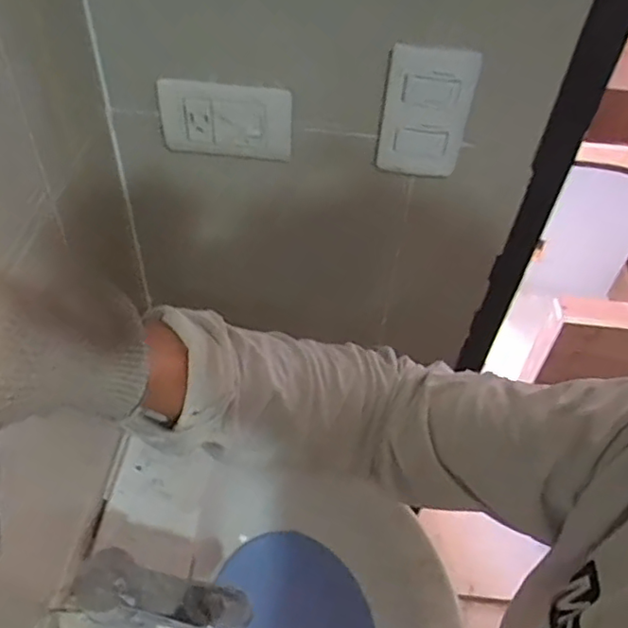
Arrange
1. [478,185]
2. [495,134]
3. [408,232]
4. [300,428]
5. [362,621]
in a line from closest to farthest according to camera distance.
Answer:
[300,428] < [495,134] < [478,185] < [408,232] < [362,621]

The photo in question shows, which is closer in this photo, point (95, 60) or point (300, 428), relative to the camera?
point (300, 428)

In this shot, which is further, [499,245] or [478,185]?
[499,245]

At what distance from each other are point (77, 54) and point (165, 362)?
35.9cm

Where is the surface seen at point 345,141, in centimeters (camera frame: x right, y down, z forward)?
(2.7, -14.9, 54.6)

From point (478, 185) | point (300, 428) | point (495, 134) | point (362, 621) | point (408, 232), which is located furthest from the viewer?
point (362, 621)

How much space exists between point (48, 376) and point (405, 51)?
357mm

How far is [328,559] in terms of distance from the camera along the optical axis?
74.8cm

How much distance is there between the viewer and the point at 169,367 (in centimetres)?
30.0

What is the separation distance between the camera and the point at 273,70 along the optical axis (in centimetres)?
60.3

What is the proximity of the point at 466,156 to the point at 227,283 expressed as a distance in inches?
12.14

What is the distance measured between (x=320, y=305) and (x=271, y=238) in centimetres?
11.4

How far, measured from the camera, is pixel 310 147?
1.829 ft

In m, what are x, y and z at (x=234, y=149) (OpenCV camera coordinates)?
(-0.073, -0.149, 0.575)

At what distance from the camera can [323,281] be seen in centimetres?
72.5

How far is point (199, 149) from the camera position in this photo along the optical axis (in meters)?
0.582

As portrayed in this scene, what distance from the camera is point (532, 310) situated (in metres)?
1.815

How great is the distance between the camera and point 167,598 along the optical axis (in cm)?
49.0

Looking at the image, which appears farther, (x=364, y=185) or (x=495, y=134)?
(x=364, y=185)

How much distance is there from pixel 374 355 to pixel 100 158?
0.357 m

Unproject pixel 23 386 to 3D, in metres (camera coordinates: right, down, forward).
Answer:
(-0.110, 0.027, 0.240)

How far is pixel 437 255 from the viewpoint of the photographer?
2.219ft

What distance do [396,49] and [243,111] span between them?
137 mm
